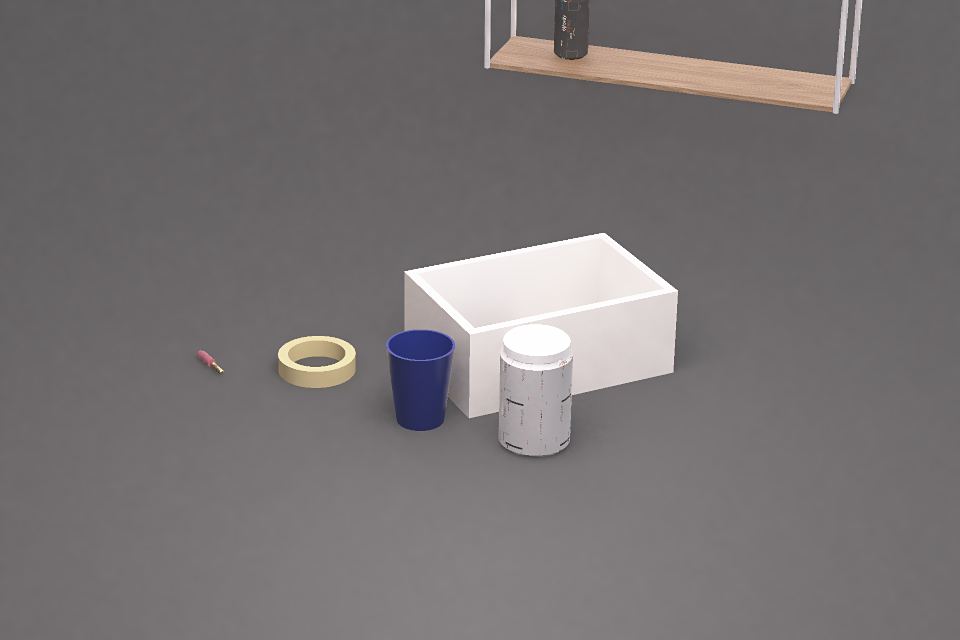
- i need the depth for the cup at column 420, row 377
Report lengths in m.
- 2.83 metres
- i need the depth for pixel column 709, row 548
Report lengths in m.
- 2.64 metres
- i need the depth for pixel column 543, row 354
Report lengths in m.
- 2.75 metres
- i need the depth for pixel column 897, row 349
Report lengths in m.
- 3.09 metres
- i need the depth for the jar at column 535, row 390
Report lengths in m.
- 2.77 metres
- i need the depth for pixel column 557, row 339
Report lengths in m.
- 2.79 metres
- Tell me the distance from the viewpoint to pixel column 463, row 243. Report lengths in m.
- 3.38 metres
